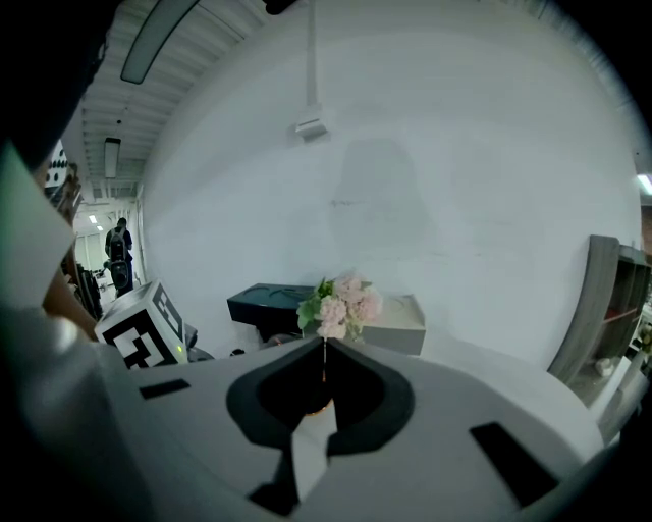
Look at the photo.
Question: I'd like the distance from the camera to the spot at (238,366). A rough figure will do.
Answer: 6 cm

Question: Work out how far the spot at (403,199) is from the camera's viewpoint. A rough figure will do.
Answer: 35 cm

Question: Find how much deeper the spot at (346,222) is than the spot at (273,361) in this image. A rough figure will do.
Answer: 35 cm

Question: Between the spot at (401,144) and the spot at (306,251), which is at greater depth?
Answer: The spot at (306,251)

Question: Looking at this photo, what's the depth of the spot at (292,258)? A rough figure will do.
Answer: 50 cm

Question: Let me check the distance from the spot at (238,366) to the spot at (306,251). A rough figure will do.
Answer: 43 cm

